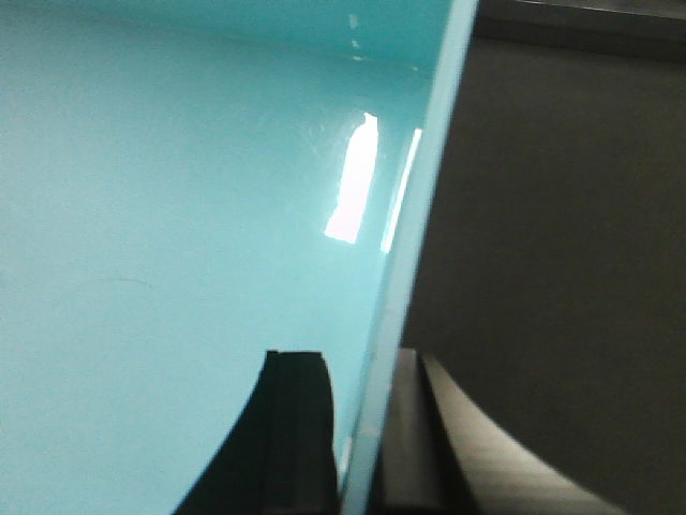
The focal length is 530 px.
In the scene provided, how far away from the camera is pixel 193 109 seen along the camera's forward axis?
216mm

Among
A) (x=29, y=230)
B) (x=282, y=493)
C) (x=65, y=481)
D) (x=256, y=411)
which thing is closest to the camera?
(x=282, y=493)

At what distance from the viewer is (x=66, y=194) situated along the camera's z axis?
21.3 cm

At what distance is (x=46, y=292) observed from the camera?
0.21 meters

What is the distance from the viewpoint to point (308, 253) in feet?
0.68

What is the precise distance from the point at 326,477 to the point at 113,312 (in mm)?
157

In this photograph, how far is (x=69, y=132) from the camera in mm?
218

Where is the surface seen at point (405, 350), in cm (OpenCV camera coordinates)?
(1.4, 2.4, 11.4)

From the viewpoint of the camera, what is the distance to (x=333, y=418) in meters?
0.09

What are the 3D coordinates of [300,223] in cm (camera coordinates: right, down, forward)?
(-1.6, -0.6, 20.8)

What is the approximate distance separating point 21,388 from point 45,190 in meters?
0.08

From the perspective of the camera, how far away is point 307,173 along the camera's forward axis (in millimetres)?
209

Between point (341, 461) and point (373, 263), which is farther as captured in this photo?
point (373, 263)

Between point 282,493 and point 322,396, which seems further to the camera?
point 322,396

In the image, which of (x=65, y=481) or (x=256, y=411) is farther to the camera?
(x=65, y=481)

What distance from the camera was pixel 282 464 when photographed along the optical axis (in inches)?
2.93

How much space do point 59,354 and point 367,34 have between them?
0.563 feet

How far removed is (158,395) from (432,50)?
17.0cm

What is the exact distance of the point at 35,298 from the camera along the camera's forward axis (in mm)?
208

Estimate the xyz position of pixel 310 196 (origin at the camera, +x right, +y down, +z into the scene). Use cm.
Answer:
(-1.2, -1.7, 20.9)

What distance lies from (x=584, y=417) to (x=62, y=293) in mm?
480

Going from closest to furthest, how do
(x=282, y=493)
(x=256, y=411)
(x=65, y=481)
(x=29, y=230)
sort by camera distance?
(x=282, y=493) < (x=256, y=411) < (x=65, y=481) < (x=29, y=230)

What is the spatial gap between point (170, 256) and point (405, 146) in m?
0.10
